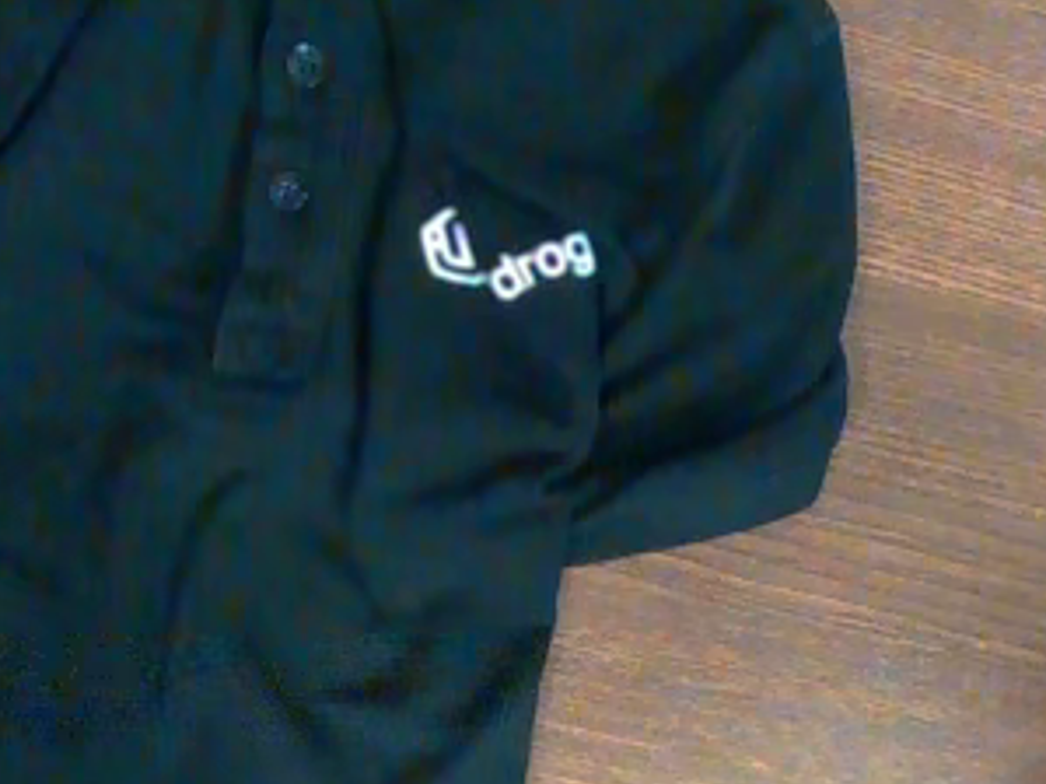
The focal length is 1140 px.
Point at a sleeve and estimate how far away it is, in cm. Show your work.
Location: (725, 295)
Opposite edges: (622, 233), (850, 267)
Size in the image = √((850 - 622)² + (267 - 233)²) = 231 px
Physical size ≈ 6.6 cm
Depth = focal length · physical size / size in the image = 1140 · 6.6 / 231 = 32.6 cm
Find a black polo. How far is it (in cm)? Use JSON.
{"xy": [197, 271], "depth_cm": 31.7}
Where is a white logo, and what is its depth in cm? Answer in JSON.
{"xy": [561, 257], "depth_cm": 31.0}
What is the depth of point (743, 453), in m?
0.318
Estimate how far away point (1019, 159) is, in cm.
33.9
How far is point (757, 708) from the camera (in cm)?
33.4
